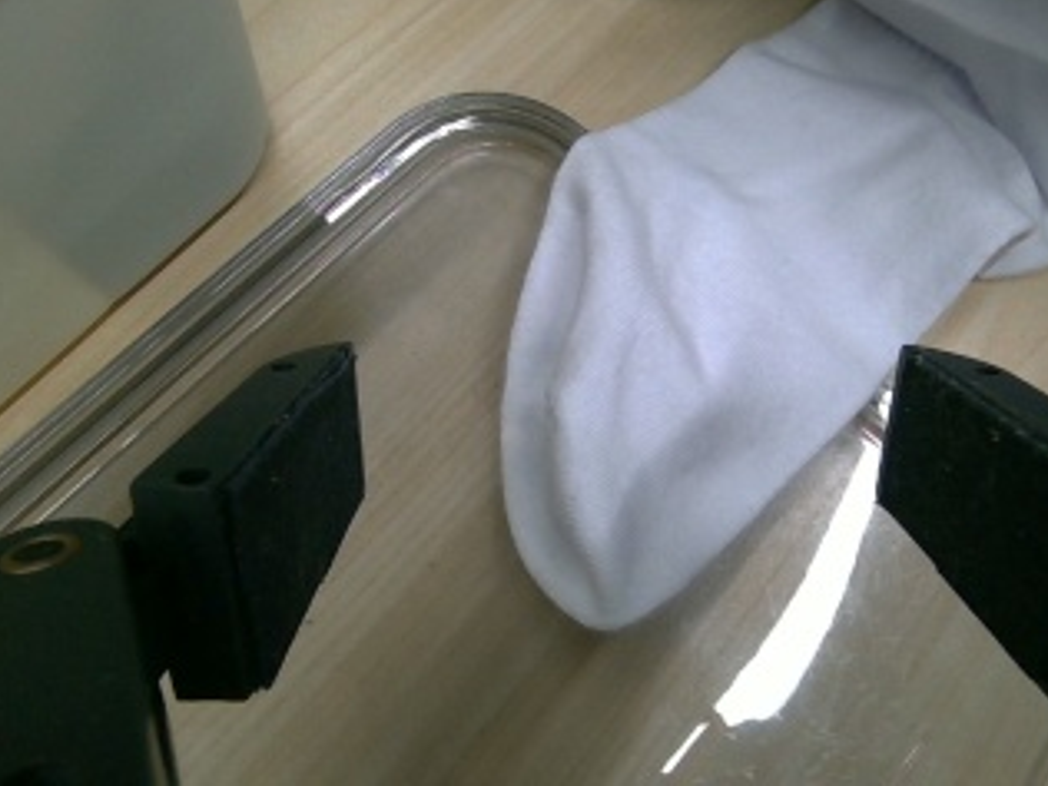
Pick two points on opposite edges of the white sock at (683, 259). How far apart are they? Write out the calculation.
True size ≈ 7.9 cm
Edges: (578, 144), (838, 427)
Size in the image = √((838 − 578)² + (427 − 144)²) = 384 px
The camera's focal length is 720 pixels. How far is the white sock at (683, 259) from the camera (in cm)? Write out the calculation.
Depth = focal length × true size / size in the image = 720 × 7.9 / 384 = 14.8 cm
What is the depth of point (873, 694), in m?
0.14
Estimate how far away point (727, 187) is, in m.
0.16
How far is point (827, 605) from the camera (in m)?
0.15
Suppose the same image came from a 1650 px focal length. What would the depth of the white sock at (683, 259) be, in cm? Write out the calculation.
Depth = focal length × true size / size in the image = 1650 × 7.9 / 384 = 33.9 cm
